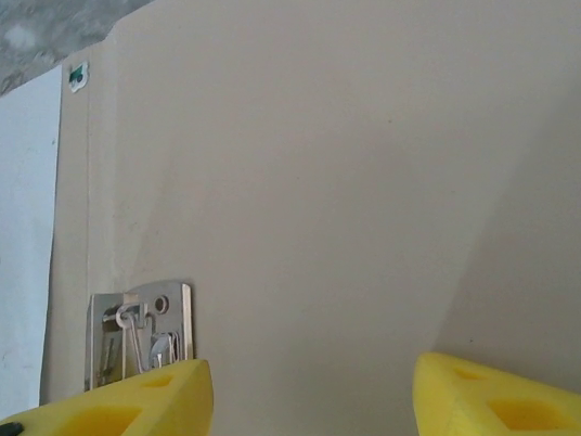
Would you say pixel <61, 271> sits under 100 millimeters away from the camera? (Y/N)
N

Checking: how far is pixel <282, 186> from my camera right now?
Roughly 120 millimeters.

Estimate the true distance between pixel <553, 417> and pixel <433, 153>.
Straight line: 58 millimeters.

What's the depth of pixel <280, 383> in this frame?
Maybe 111 millimeters.

